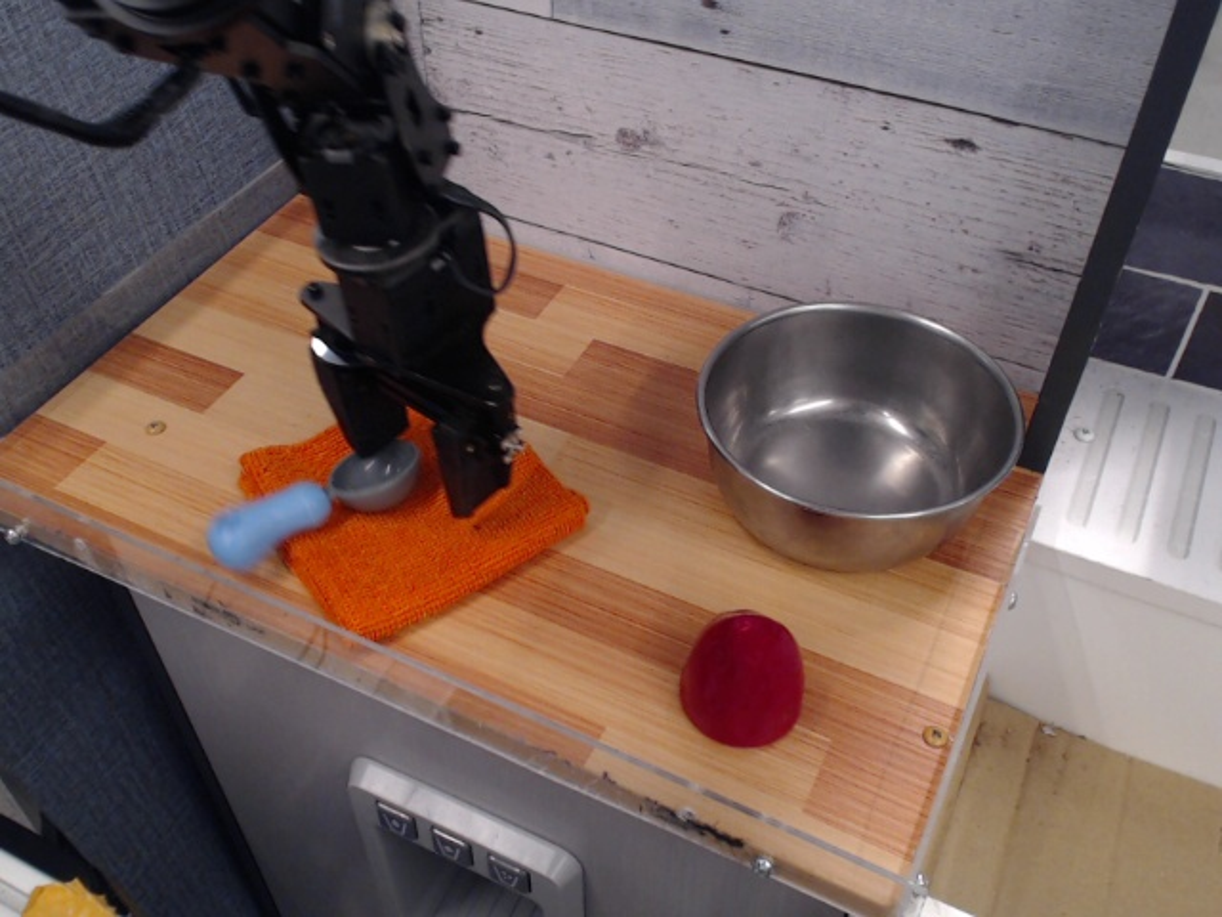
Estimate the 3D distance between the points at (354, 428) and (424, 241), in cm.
10.8
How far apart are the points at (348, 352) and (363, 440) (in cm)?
4.2
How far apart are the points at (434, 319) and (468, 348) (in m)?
0.01
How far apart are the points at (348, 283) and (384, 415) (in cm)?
8.6
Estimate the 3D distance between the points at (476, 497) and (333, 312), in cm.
8.4
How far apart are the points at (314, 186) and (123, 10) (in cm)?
10.4
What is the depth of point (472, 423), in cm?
39.4
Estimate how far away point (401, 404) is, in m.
0.47
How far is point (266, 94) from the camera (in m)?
0.34
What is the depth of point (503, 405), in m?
0.39
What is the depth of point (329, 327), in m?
0.43
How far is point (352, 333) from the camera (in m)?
0.41
